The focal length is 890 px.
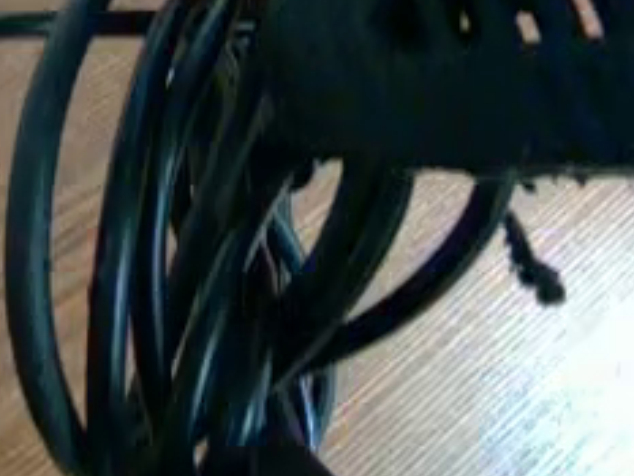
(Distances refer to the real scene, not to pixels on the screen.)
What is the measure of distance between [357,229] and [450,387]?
19.2cm

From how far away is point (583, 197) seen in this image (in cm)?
31.7

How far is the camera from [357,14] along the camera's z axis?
0.085 metres

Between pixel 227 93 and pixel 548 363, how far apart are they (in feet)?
0.702

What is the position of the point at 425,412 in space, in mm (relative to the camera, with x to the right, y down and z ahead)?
(30, 51, 279)

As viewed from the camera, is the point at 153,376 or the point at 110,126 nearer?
the point at 153,376

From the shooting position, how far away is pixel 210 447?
0.102 m

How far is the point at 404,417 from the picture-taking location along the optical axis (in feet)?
0.908

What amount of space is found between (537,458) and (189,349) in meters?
0.208

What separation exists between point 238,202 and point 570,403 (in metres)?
0.217

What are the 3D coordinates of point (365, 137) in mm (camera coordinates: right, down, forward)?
(4, -10, 87)

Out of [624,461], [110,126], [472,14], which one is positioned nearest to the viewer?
[472,14]

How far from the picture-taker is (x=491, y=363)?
29.0 cm

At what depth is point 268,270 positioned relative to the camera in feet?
0.346

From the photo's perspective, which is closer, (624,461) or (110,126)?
(110,126)

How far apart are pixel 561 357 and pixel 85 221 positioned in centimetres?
15.3

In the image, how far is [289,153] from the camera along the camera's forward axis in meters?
0.098

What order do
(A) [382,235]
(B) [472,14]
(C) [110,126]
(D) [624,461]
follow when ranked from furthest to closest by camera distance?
(D) [624,461] → (C) [110,126] → (A) [382,235] → (B) [472,14]

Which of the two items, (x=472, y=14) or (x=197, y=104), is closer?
(x=472, y=14)

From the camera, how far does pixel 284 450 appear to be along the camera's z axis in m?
0.089

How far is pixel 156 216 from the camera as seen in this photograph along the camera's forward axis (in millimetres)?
101

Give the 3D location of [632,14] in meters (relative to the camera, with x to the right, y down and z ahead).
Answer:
(0.022, -0.016, 0.068)

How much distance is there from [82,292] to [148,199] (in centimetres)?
16.5
